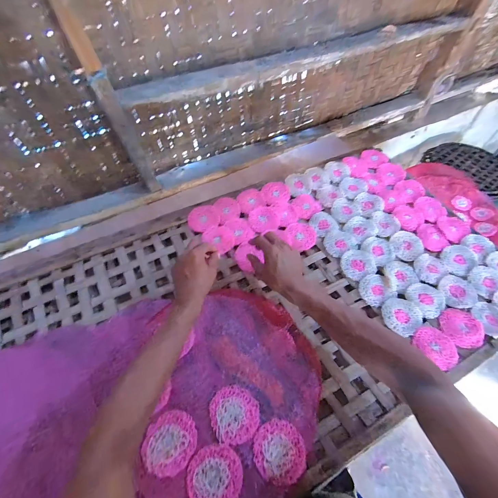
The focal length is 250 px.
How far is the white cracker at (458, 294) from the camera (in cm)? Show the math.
Opposite edges: (442, 278), (472, 307)
Real size ~ 9.2 cm
Apparent size = sqrt((472 - 442)**2 + (307 - 278)**2) = 42 px
Depth = focal length * real size / apparent size = 250 * 9.2 / 42 = 54.8 cm
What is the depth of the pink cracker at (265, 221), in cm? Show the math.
Opposite edges: (248, 220), (279, 220)
Real size ~ 8.0 cm
Apparent size = 279 - 248 = 31 px
Depth = focal length * real size / apparent size = 250 * 8.0 / 31 = 64.5 cm
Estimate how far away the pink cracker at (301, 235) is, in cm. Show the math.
Opposite edges: (287, 236), (317, 236)
Real size ~ 7.4 cm
Apparent size = 317 - 287 = 30 px
Depth = focal length * real size / apparent size = 250 * 7.4 / 30 = 61.7 cm
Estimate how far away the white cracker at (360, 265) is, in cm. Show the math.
Opposite edges: (342, 272), (373, 258)
Real size ~ 7.9 cm
Apparent size = sqrt((373 - 342)**2 + (272 - 258)**2) = 34 px
Depth = focal length * real size / apparent size = 250 * 7.9 / 34 = 58.1 cm
